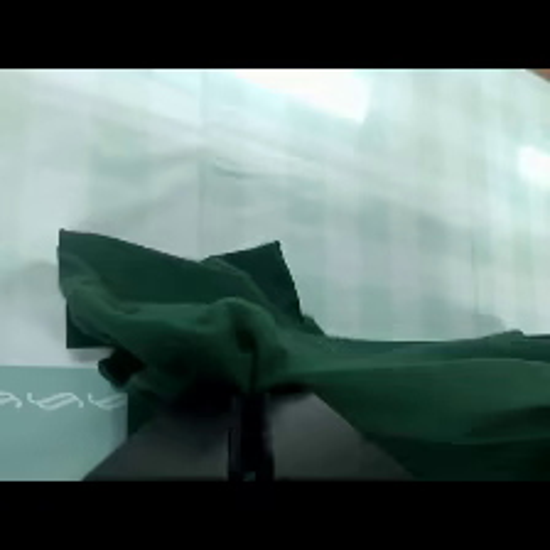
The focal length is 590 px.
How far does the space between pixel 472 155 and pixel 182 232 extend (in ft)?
1.186

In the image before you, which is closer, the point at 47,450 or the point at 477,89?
the point at 47,450

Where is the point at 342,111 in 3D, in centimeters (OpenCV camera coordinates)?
(7.4, -14.9, 50.9)

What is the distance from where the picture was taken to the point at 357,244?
1.618 feet

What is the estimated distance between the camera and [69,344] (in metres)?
0.339

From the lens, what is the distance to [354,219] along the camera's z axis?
497 millimetres

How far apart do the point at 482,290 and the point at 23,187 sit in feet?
1.435

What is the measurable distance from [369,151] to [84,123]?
0.847 ft

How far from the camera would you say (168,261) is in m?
0.371

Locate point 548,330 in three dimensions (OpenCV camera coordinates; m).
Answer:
(0.318, 0.050, 0.642)

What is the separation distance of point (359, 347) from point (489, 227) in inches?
9.61

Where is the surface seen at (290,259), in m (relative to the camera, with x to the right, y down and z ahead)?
(0.026, -0.019, 0.449)

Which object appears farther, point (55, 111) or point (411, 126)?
point (411, 126)

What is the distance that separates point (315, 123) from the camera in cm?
48.8

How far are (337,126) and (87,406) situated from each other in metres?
0.311

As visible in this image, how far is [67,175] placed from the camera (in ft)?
1.173

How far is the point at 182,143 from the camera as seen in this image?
0.410 metres

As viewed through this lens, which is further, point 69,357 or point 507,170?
point 507,170

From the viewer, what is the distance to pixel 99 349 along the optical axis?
0.349 m

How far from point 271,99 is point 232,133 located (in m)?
0.053

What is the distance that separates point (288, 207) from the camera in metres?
0.456
